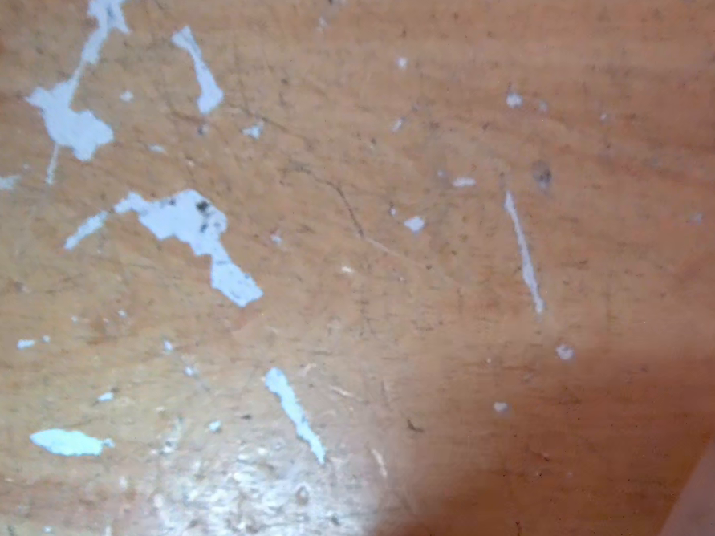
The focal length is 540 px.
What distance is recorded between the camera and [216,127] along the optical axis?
11.0cm

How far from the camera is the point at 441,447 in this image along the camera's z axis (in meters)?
0.096

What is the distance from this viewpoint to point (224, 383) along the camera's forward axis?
0.108 metres

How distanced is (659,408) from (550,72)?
59 mm

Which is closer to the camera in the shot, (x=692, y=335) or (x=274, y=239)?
(x=692, y=335)

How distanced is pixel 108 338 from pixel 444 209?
0.069 meters

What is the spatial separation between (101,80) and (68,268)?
0.111 ft

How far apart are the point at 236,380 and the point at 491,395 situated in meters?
0.049

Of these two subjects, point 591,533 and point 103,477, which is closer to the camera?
point 591,533

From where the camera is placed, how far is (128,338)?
11.4 cm

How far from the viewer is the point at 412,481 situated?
0.319 feet

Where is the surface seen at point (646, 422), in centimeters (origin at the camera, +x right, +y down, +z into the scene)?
(5.1, 2.5, 8.6)

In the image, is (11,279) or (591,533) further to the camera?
(11,279)

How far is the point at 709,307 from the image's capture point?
8.4 cm

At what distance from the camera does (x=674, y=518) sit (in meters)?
0.083

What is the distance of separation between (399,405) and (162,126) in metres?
0.066

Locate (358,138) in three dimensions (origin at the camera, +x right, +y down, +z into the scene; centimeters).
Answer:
(0.1, -2.1, 10.3)

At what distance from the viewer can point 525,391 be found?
3.63 inches

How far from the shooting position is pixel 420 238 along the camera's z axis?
0.324ft

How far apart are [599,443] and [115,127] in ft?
0.346

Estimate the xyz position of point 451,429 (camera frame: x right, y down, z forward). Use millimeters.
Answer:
(17, 28, 96)
